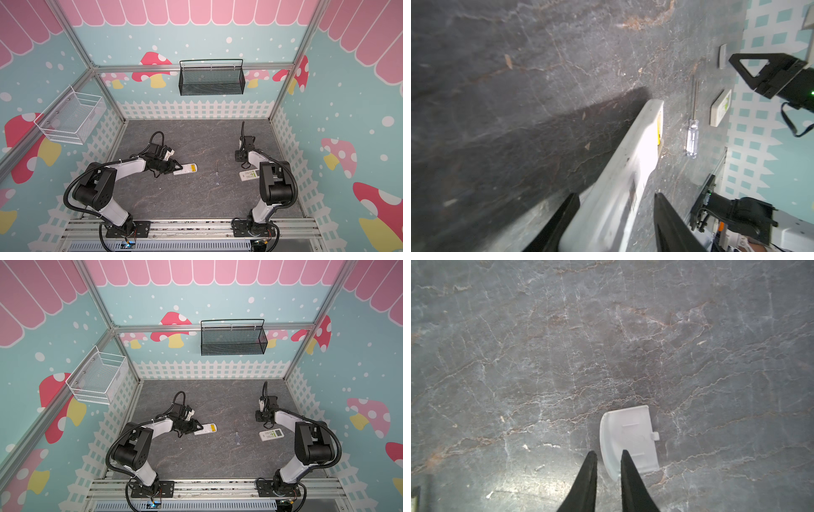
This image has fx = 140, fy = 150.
The white remote located at (x=638, y=157) — how much sideways and how much up or down to line up?
(A) 1.8 cm right, 2.1 cm down
(B) 1.8 cm right, 2.1 cm up
(B)
What is the remaining forward travel for the fingers to reach the white remote located at (x=638, y=157)?
1.9 cm.
